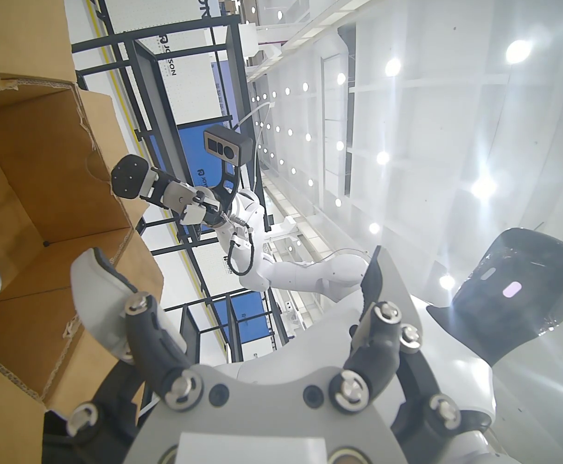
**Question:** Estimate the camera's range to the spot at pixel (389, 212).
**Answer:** 527.5 cm

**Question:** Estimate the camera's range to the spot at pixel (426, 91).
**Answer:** 409.0 cm

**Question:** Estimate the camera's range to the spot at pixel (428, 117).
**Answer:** 417.5 cm

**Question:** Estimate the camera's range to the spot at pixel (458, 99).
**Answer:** 371.5 cm

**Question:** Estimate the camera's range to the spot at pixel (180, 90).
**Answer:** 239.4 cm

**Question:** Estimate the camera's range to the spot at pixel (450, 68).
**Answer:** 364.7 cm

